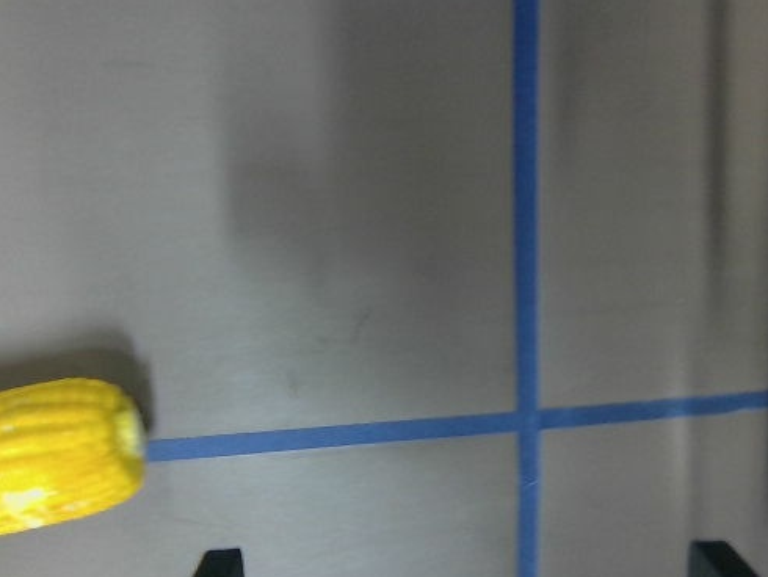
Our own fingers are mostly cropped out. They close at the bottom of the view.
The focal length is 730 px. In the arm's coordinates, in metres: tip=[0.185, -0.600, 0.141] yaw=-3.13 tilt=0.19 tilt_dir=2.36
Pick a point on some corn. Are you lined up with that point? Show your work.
Corn: pixel (35, 455)
Where the gripper would land: (389, 355)
Gap right in the picture ~ -0.131 m
Gap up in the picture ~ -0.019 m
Picture right, in the arm's axes = (cos(yaw), sin(yaw)) = (cos(-3.13), sin(-3.13)) = (-1.000, -0.012)
Picture up, in the arm's axes = (-sin(yaw), cos(yaw)) = (0.012, -1.000)
Move = gap right * picture right + gap up * picture up = -0.131 * (-1.000, -0.012) + (-0.019) * (0.012, -1.000) = (0.131, 0.021) m
Goal = tip + move = (0.185, -0.600) + (0.131, 0.021) = (0.316, -0.579) m
Length of the move = sqrt(0.131**2 + 0.021**2) = 0.133 m
Lined up (within 0.02 m)? 0.133 >= 0.02, so no
